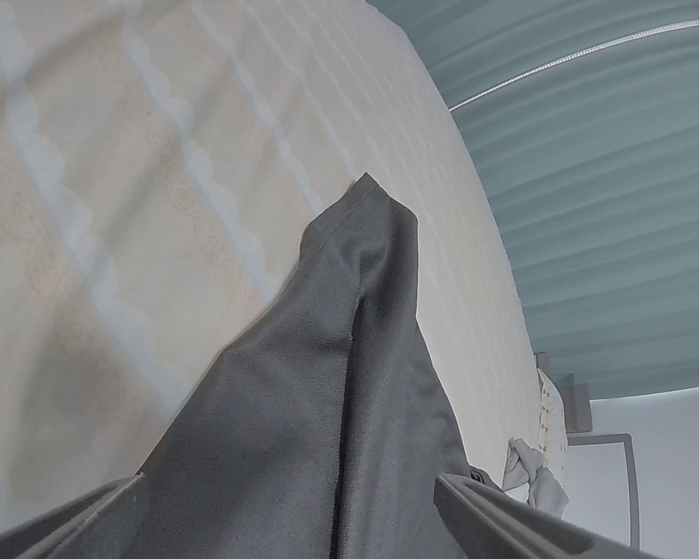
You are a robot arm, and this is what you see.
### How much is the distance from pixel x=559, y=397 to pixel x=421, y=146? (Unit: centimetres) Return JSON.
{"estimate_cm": 132.0}

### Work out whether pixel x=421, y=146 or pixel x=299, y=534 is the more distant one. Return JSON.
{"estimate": "pixel x=421, y=146"}

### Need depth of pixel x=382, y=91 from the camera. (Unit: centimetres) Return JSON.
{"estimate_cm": 45.3}

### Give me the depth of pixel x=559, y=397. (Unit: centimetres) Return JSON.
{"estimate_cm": 124.2}

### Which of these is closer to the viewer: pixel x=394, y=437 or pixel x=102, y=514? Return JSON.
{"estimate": "pixel x=102, y=514"}

